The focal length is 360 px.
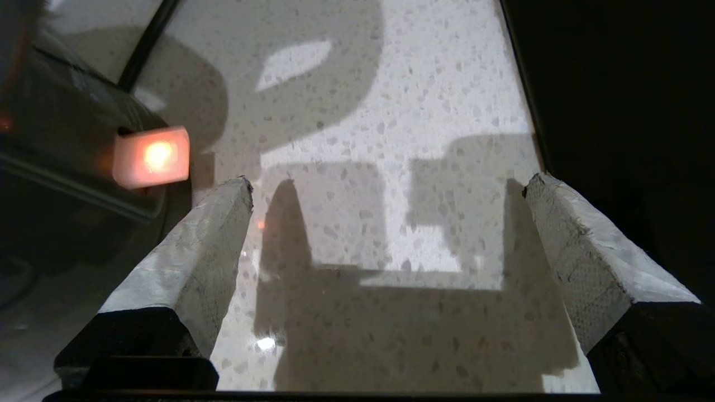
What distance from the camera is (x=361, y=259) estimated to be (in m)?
0.135

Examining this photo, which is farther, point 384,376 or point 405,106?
point 405,106

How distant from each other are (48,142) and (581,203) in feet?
0.473

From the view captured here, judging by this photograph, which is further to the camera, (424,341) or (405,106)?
(405,106)

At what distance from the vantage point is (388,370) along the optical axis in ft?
0.401

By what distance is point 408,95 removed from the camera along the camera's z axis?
0.507 feet

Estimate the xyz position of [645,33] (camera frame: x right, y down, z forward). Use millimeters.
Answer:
(116, -71, 146)

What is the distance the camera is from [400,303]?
0.421ft

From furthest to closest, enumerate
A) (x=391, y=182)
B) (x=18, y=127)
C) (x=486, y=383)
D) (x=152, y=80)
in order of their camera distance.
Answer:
(x=152, y=80), (x=391, y=182), (x=486, y=383), (x=18, y=127)

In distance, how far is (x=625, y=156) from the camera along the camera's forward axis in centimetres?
13.1

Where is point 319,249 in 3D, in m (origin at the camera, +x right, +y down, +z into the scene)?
(-0.015, 0.016, 0.139)

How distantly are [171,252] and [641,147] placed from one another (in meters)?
0.159

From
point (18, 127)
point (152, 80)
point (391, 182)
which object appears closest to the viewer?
point (18, 127)

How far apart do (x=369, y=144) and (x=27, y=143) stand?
0.106m

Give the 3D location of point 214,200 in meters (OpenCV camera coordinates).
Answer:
(-0.044, -0.002, 0.112)

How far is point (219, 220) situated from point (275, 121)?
71 mm

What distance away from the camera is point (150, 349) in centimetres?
6.9

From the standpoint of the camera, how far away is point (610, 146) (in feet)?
0.435

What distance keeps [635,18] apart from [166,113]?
209mm

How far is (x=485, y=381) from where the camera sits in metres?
0.116

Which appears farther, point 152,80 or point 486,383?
point 152,80

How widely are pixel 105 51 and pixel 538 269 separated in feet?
0.754

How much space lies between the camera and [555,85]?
14.3 centimetres
